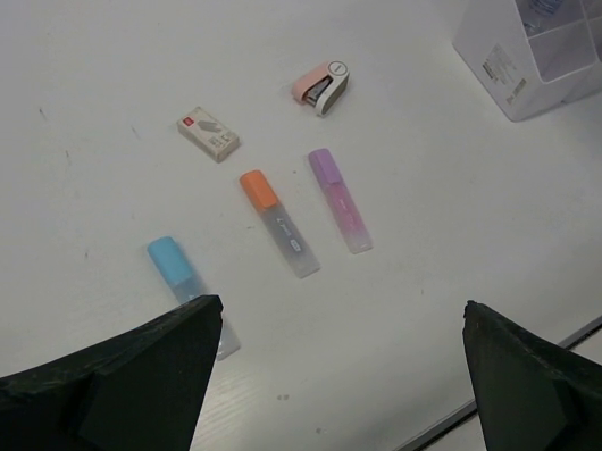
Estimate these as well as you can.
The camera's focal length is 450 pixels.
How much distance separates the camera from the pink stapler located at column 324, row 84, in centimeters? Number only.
48.7

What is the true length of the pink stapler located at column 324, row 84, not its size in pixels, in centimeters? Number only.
5.9

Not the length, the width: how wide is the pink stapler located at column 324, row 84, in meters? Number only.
0.041

